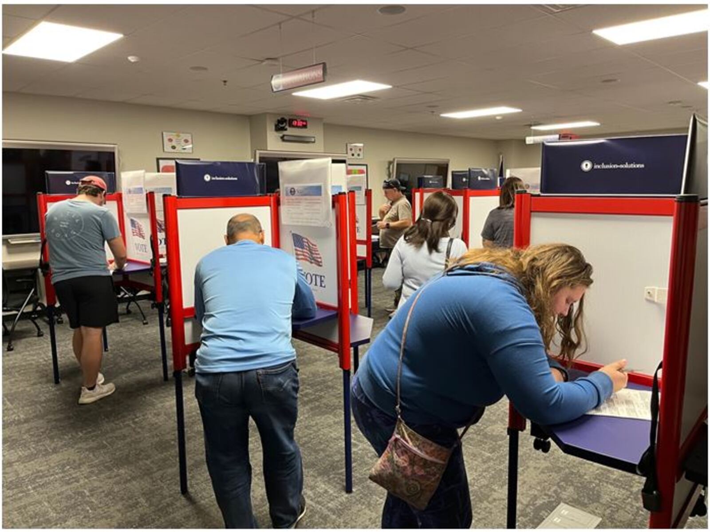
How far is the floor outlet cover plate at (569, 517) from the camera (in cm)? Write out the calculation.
Edge pixels: (542, 521), (601, 521)
Actual size ≈ 23.0 cm
Size in pixels = 601 - 542 = 59 px
Focal length ≈ 540 px
Distance from the camera = focal length · actual size / size in pixels = 540 · 23.0 / 59 = 210.5 cm
